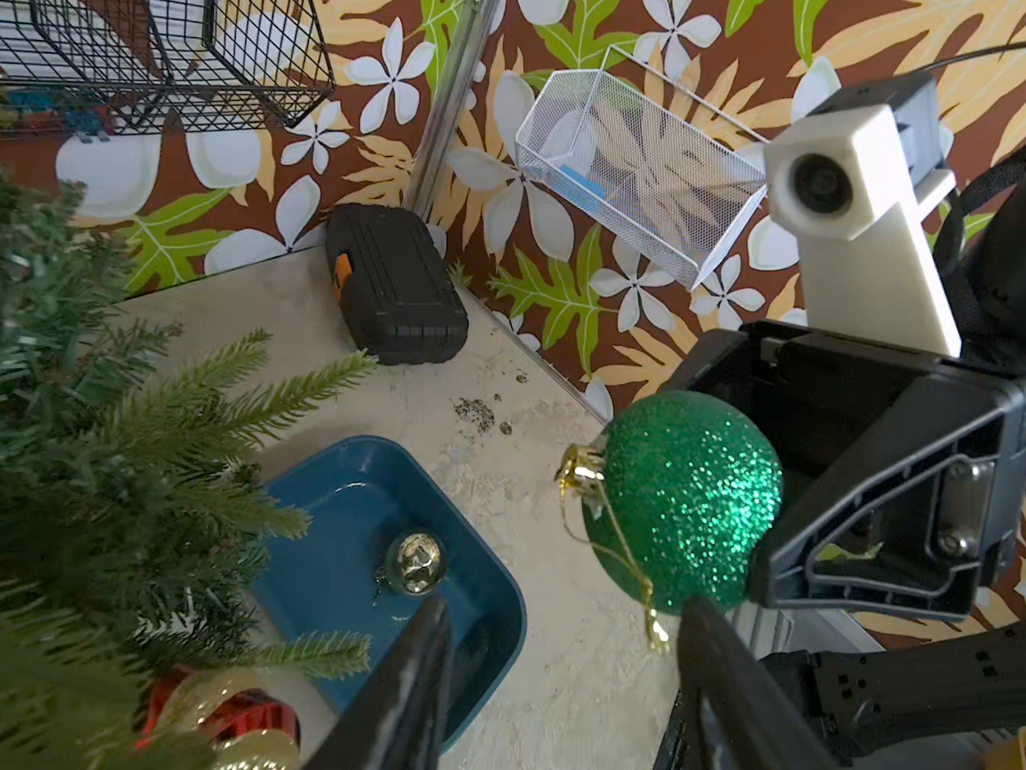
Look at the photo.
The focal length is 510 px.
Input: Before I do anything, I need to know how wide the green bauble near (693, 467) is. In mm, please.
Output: 44 millimetres
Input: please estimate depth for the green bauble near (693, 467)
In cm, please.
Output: 12.6 centimetres
